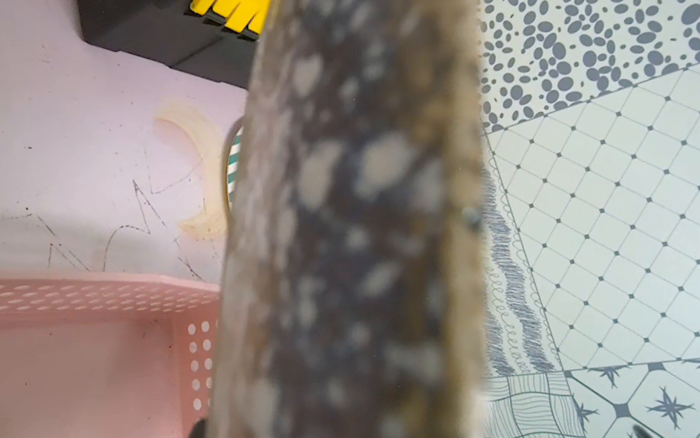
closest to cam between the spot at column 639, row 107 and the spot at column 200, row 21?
the spot at column 200, row 21
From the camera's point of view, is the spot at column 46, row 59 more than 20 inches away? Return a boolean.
false
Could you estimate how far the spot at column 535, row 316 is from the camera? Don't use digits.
thirty-three inches
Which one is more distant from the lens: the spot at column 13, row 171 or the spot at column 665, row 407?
the spot at column 665, row 407
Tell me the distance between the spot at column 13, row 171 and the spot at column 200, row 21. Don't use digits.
seven inches
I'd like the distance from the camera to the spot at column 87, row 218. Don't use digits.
fifteen inches
